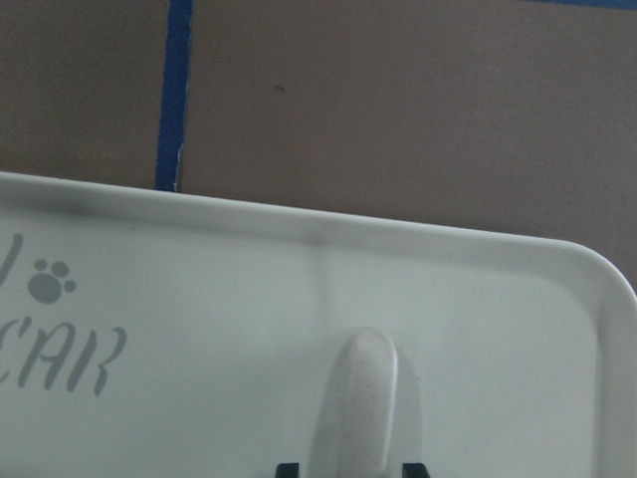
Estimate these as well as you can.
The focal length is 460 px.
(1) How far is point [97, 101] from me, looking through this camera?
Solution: 0.177 meters
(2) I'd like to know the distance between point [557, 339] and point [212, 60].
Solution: 0.171 meters
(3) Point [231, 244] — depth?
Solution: 0.173 meters
